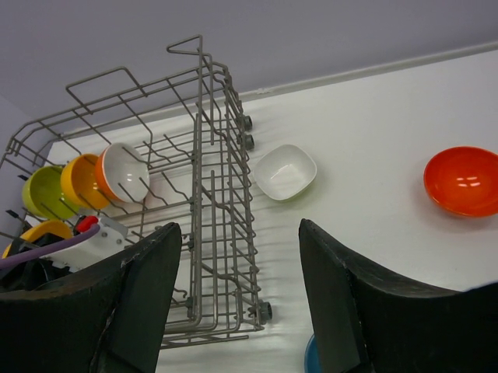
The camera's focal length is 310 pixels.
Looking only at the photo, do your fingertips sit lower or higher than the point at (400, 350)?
higher
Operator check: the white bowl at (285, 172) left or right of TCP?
right
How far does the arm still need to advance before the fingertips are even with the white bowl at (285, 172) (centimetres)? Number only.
30.8
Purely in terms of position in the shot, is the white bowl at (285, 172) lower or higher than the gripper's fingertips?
higher
